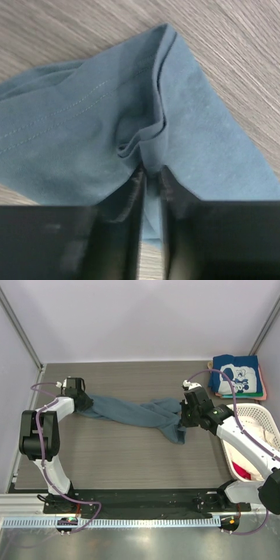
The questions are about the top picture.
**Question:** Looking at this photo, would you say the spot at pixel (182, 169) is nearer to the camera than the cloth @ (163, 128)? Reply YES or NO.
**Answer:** NO.

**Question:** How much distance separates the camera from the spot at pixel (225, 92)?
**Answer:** About 0.186 m from the camera.

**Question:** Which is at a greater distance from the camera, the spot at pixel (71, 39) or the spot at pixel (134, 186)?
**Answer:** The spot at pixel (71, 39) sits farther back.

